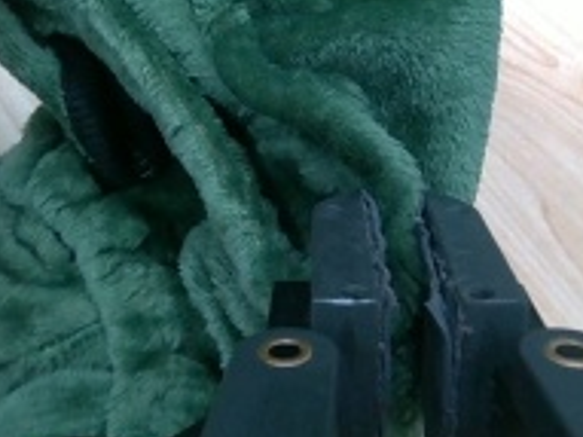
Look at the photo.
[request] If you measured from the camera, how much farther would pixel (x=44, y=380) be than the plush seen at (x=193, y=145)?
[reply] About 4.9 centimetres further away.
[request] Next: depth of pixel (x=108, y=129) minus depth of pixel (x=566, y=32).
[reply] -9.2 centimetres.
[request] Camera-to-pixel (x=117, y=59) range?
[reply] About 14.5 centimetres from the camera.
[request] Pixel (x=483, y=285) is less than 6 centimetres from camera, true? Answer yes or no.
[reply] no
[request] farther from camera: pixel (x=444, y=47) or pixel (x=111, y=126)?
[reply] The farther one is pixel (x=111, y=126).
